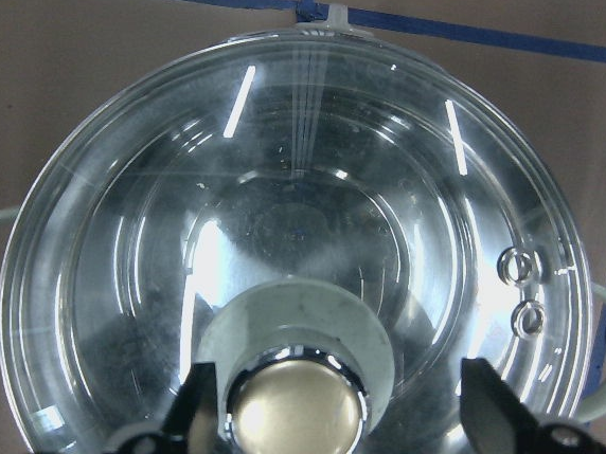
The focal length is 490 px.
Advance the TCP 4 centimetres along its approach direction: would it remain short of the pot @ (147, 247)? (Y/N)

Y

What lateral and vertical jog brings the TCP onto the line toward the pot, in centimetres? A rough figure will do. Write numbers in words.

left by eight centimetres, up by three centimetres

